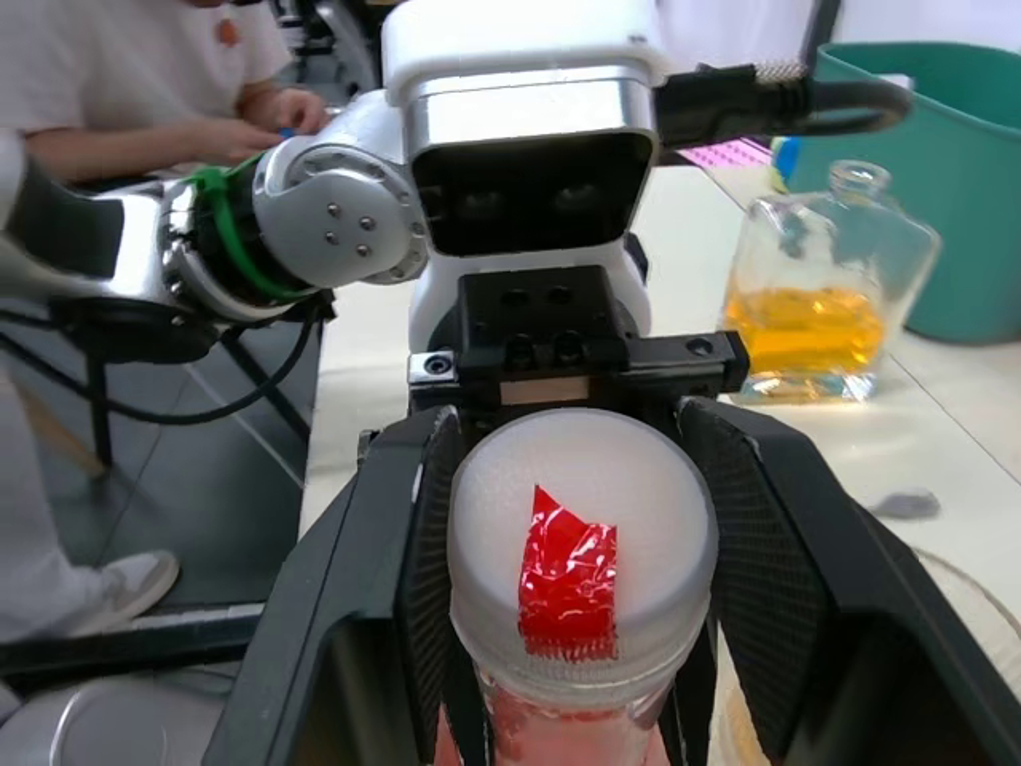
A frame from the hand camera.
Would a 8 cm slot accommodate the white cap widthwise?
Yes
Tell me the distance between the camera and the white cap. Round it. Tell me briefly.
The depth is 9 cm.
